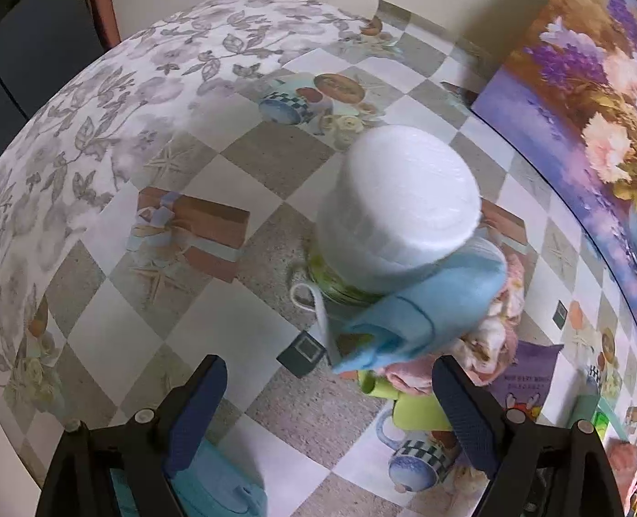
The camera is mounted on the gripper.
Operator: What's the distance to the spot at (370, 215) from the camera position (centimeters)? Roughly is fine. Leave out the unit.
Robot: 8
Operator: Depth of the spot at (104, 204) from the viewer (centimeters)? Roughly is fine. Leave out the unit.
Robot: 17
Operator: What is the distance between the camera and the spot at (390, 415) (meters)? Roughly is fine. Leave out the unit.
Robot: 0.15
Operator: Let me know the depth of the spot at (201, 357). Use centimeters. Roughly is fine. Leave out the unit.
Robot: 15
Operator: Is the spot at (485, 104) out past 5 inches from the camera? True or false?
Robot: true
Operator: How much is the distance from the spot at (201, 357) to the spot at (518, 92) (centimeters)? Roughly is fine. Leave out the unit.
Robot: 38
